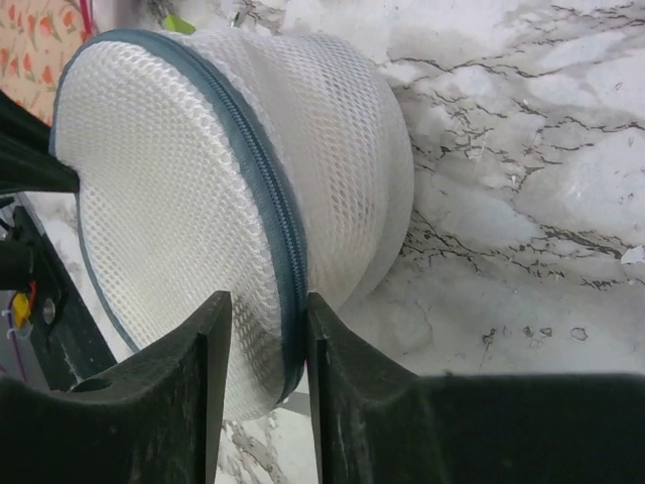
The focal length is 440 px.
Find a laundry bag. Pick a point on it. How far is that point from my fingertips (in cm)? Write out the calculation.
Where the fingertips would meet: at (265, 299), depth: about 14.9 cm
Laundry bag: at (230, 138), depth: about 12.6 cm
Ahead = object depth - fingertip depth = 12.6 - 14.9 = -2.3 cm
Right of the fingertips: about -0.9 cm
Down from the fingertips: about -4.9 cm
Straight-line distance = sqrt(ahead^2 + right^2 + down^2) = sqrt((-2.3)^2 + (-0.9)^2 + (-4.9)^2) = 5.5 cm
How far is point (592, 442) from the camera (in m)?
0.03
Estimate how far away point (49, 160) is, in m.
0.20
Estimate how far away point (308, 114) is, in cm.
15.1
